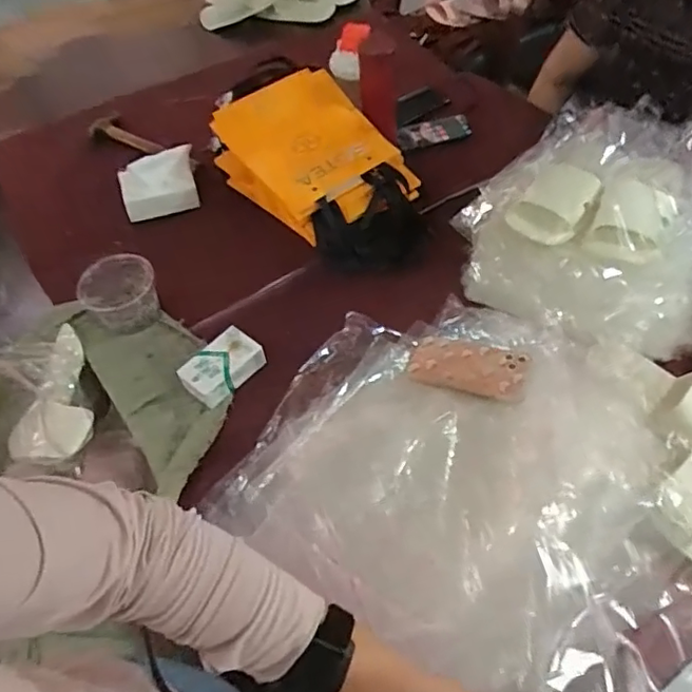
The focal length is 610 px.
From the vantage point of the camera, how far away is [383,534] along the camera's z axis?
691mm

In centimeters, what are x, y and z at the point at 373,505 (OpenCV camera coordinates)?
(3.3, 18.6, 70.7)

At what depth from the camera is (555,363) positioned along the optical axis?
2.589 ft

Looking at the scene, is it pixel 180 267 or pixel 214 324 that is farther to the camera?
pixel 180 267

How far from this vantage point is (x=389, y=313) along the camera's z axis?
0.902 meters

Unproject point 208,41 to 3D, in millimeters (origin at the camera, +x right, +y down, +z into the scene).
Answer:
(-325, -718, 1432)

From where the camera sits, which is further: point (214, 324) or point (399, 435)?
point (214, 324)

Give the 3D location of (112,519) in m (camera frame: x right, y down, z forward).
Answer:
(-0.143, 0.106, 0.372)

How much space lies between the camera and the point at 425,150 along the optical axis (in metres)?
1.157

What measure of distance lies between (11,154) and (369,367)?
876mm

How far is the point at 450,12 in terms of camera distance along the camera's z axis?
178.9 cm

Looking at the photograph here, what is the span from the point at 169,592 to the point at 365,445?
1.288 feet

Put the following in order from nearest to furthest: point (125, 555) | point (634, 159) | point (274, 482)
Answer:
point (125, 555)
point (274, 482)
point (634, 159)

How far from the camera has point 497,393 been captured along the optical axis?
785mm

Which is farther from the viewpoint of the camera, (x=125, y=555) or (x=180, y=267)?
(x=180, y=267)

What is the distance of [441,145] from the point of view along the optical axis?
3.803 ft

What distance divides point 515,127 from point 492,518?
0.794 metres

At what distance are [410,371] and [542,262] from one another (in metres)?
0.252

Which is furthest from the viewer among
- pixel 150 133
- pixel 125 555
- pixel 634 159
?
pixel 150 133

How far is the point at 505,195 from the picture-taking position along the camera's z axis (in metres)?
0.976

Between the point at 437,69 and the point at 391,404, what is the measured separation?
0.835m

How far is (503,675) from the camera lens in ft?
1.858

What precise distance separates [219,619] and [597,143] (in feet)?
3.181
